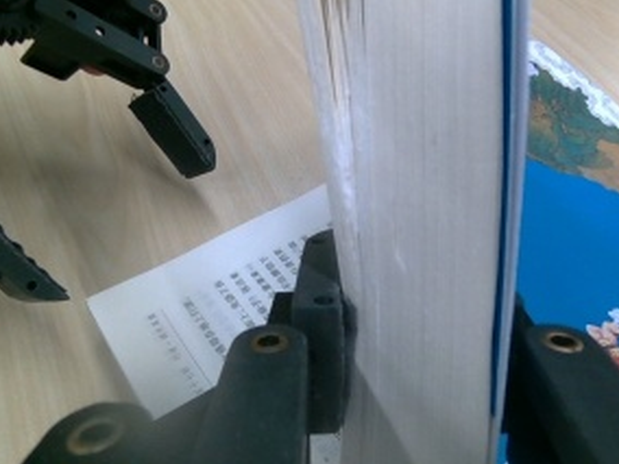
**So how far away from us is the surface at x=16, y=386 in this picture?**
Estimated at 18.1 cm.

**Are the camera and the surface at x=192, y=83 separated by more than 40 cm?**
No.

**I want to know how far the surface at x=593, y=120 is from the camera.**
The camera is 24.5 cm from the surface at x=593, y=120.

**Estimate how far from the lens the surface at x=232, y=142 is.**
It's 25.3 cm away.

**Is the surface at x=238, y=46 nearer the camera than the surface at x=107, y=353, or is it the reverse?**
The surface at x=107, y=353, by the look of it.

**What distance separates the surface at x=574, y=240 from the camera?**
That's 21.5 cm.

